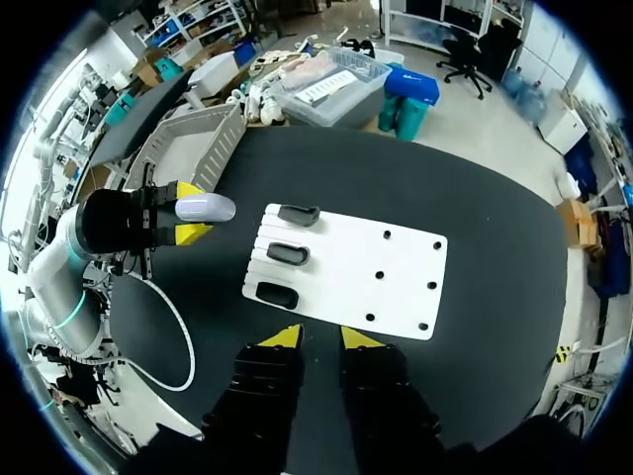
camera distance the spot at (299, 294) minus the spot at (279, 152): -7.9cm
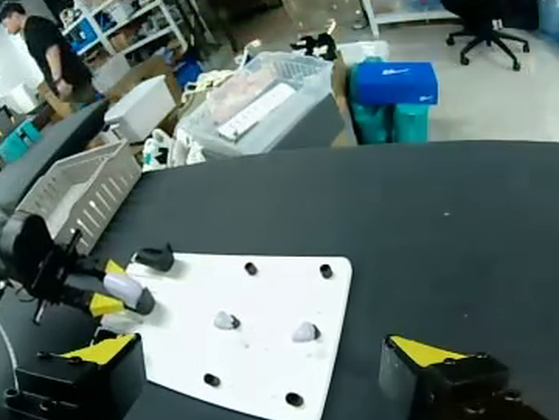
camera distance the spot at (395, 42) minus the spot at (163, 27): -70.8cm
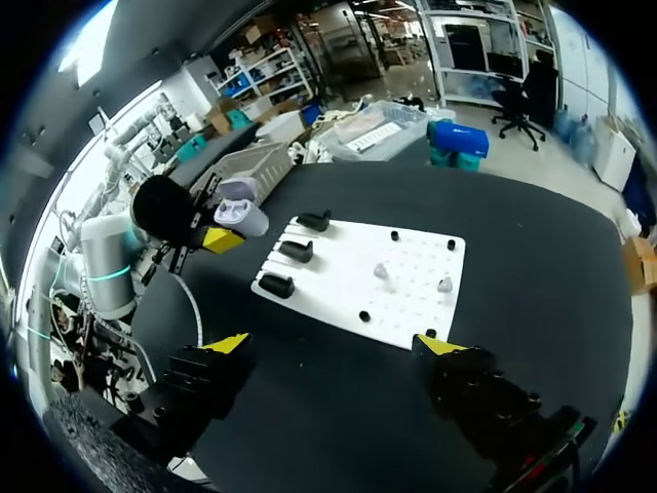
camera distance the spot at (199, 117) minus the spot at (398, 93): 48.4cm
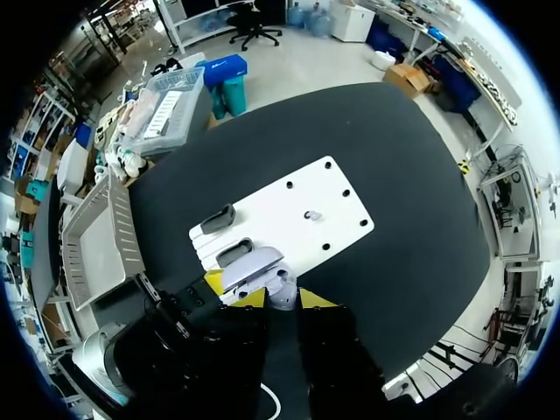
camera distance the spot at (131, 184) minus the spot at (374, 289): 4.6cm
